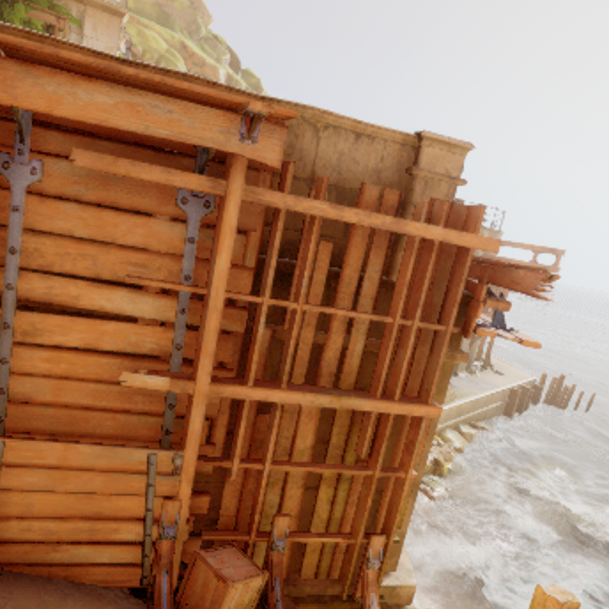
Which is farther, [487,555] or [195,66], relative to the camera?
[195,66]

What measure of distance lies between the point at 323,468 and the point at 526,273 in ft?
10.1

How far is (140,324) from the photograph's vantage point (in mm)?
5335

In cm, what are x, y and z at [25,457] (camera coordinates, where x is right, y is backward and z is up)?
(-258, -493, -142)

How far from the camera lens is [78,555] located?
525cm

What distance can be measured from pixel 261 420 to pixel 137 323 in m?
1.66

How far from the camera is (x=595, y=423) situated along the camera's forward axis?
34.3 meters

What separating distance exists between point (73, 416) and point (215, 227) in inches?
89.5

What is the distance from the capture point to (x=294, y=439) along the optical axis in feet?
20.1

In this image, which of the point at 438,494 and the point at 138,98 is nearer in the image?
the point at 138,98

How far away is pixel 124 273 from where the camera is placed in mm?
5213

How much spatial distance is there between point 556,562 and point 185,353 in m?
14.3

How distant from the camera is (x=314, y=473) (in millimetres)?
6401

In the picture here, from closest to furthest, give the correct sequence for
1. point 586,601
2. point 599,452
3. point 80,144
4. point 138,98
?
point 138,98 → point 80,144 → point 586,601 → point 599,452

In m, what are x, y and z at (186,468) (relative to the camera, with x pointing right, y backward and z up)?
(-1.18, -5.42, -1.64)

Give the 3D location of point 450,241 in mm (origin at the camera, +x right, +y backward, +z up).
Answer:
(1451, -5949, 592)

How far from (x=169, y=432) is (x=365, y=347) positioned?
228 cm

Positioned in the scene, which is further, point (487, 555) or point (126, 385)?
point (487, 555)

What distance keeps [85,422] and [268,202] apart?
8.96 ft

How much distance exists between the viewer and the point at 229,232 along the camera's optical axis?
513cm

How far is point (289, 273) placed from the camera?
588 cm

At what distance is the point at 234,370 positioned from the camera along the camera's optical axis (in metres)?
5.76

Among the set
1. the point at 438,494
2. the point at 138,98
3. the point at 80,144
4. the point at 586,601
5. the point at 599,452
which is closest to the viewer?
the point at 138,98
